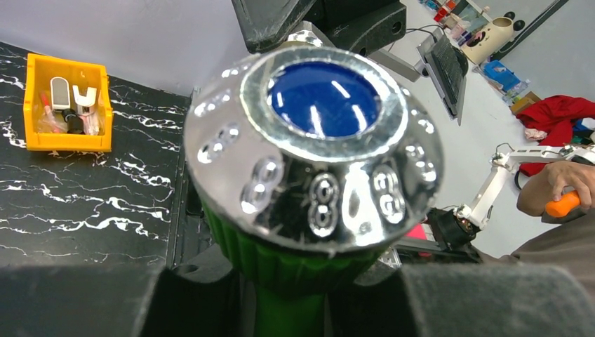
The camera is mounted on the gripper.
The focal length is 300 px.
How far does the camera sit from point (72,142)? roughly 0.523 meters
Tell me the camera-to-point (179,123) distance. roughly 0.722 meters
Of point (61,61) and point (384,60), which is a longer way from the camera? point (384,60)
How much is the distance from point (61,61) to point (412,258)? roughly 0.961 meters
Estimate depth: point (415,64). roughly 0.873 meters
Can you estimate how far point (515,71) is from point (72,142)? roughly 2.814 meters
